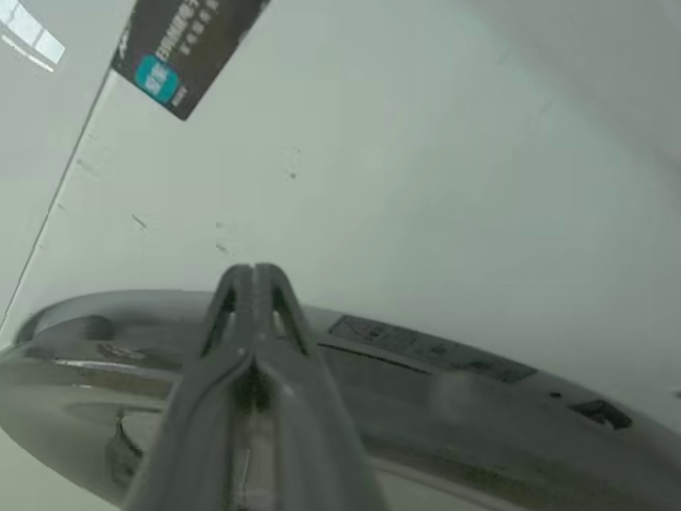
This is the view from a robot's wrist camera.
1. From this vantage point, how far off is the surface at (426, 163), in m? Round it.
The depth of the surface at (426, 163) is 0.14 m.
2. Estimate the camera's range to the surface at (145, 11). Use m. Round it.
The surface at (145, 11) appears at a camera distance of 0.12 m.
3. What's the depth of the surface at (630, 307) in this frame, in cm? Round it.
From where the picture was taken, the surface at (630, 307) is about 17 cm away.
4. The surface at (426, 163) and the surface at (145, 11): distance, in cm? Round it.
The vector from the surface at (426, 163) to the surface at (145, 11) has a length of 8 cm.
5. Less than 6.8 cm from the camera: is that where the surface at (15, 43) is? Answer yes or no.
No.
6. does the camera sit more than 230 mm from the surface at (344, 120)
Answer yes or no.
No.
